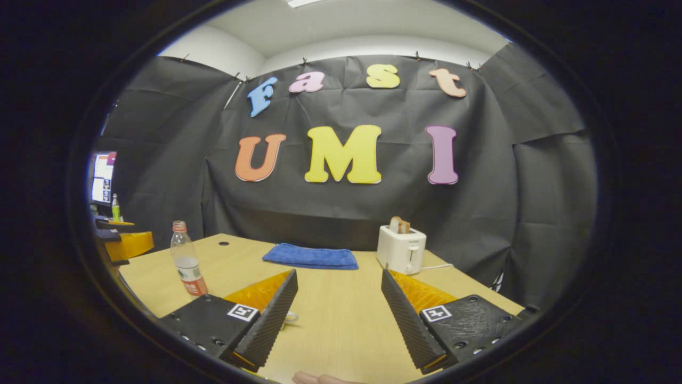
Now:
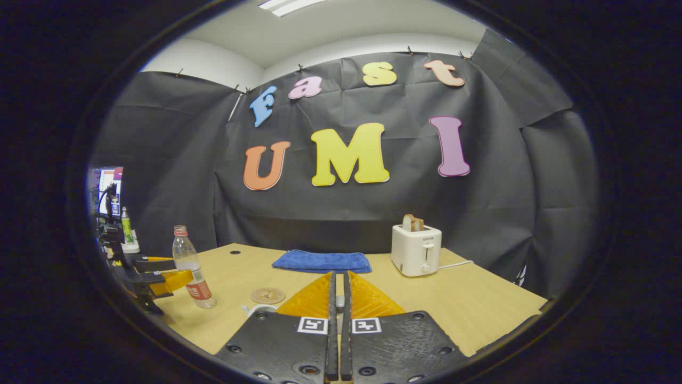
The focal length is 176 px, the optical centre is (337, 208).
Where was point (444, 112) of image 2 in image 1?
[441, 122]
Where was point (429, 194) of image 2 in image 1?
[417, 199]
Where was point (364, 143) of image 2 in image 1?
[359, 144]
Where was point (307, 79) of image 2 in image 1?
[309, 74]
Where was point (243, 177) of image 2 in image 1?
[235, 167]
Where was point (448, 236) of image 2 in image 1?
[431, 239]
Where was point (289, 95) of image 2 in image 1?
[289, 88]
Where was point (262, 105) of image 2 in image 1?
[261, 95]
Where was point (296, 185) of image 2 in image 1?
[288, 180]
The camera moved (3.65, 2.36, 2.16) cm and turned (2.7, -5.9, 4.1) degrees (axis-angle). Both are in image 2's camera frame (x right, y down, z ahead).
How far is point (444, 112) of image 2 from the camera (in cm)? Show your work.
In image 1: (441, 122)
Lens distortion: too large to triangulate
Depth by eye ≈ 55.3 cm
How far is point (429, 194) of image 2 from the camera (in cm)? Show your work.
In image 1: (417, 199)
Lens distortion: too large to triangulate
Depth by eye ≈ 63.3 cm
